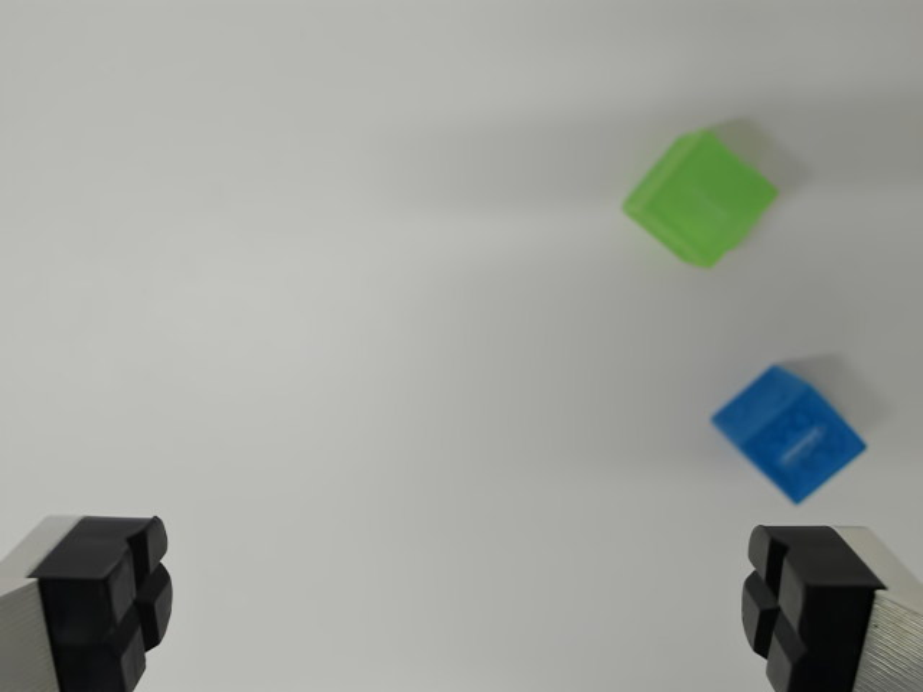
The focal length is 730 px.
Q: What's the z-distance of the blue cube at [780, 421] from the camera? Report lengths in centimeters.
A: Approximately 43 cm.
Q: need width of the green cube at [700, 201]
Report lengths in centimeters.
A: Approximately 6 cm.
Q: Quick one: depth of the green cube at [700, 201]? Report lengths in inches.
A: Approximately 16 in.
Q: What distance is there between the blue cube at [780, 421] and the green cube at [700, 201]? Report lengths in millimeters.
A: Approximately 138 mm.
